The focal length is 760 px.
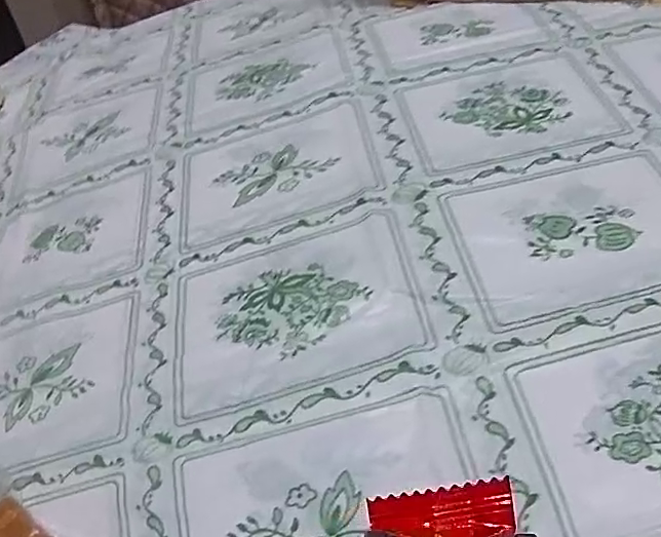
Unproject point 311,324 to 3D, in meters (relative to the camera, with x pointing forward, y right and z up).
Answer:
(0.250, -0.006, -0.018)

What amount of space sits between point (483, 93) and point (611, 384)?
0.554 feet

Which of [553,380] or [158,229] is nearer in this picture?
[553,380]

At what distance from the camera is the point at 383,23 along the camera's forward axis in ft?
1.345

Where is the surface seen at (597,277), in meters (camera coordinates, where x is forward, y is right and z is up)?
(0.233, 0.084, -0.002)

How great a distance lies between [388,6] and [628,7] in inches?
5.30

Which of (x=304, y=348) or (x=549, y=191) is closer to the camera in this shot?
(x=304, y=348)

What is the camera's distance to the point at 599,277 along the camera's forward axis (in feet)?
0.763

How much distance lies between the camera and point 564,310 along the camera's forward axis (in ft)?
0.741

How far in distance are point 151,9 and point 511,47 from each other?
830 mm

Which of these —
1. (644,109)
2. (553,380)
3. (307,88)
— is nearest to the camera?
(553,380)

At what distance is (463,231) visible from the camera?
26.5 cm

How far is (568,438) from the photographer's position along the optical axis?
0.194 meters

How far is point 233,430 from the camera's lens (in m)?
0.226

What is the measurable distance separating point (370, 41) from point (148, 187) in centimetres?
14.0

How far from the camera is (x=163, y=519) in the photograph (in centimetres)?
20.9

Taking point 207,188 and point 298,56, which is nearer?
point 207,188

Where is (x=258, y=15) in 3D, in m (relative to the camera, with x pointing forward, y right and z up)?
(0.466, -0.048, 0.159)

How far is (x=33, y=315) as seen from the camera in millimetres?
298

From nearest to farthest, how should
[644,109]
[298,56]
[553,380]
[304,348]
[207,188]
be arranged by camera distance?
[553,380], [304,348], [644,109], [207,188], [298,56]

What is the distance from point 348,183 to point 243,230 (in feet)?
0.147

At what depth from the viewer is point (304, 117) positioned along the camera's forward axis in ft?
1.152

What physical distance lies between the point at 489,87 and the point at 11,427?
0.791 feet
